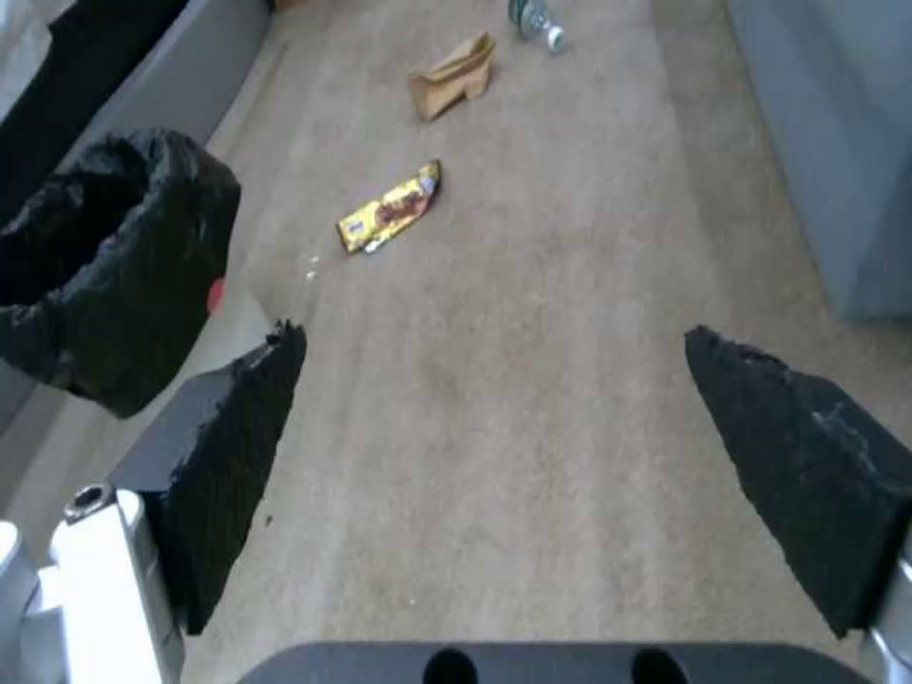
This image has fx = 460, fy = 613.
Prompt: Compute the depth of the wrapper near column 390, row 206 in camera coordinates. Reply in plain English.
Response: Measured from the camera, the wrapper near column 390, row 206 is 0.812 m away.

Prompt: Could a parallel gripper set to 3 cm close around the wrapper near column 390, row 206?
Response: No.

